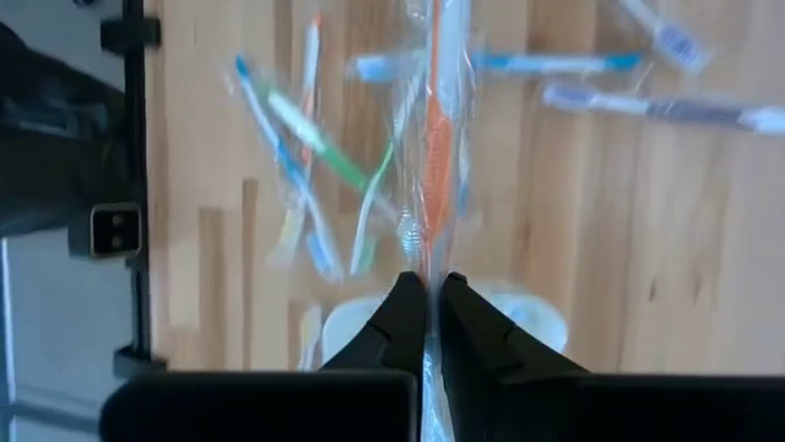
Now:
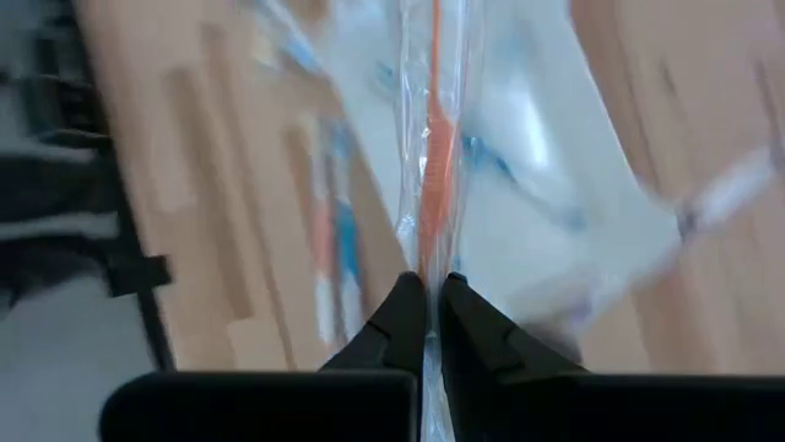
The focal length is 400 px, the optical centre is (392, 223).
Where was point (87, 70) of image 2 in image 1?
[136, 182]
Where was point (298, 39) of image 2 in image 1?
[322, 230]
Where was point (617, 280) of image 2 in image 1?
out of view
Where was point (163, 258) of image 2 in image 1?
[164, 363]
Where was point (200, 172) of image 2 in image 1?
[210, 306]
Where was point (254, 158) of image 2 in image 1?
[258, 315]
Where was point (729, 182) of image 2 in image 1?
out of view
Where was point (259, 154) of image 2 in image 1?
[263, 313]
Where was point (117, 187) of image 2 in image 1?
[140, 288]
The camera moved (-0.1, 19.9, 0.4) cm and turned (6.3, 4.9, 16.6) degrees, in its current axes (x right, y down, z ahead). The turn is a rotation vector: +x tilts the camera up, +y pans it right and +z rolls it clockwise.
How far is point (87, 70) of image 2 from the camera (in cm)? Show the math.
Same point in image 1: (136, 182)
Lens distortion: small
Corrected for the turn = (136, 182) rotated by (-6.3, -4.9, -16.6) degrees = (89, 309)
Disparity in y = 309 − 70 = 239 px
Pixels from centre = 309 − 223 = 86 px
Depth = (focal length × move down − pixels from centre × move ahead) ÷ disparity = (400 × 19.9 − 86 × 0.4) ÷ 239 = (7960 − 34.4) ÷ 239 = 7925.6 ÷ 239 = 33.2 cm
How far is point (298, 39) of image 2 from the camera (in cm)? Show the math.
Same point in image 1: (322, 230)
Lens distortion: small
Corrected for the turn = (322, 230) rotated by (-6.3, -4.9, -16.6) degrees = (297, 300)
Disparity in y = 300 − 39 = 261 px
Pixels from centre = 300 − 223 = 77 px
Depth = (focal length × move down − pixels from centre × move ahead) ÷ disparity = (400 × 19.9 − 77 × 0.4) ÷ 261 = (7960 − 30.8) ÷ 261 = 7929.2 ÷ 261 = 30.4 cm
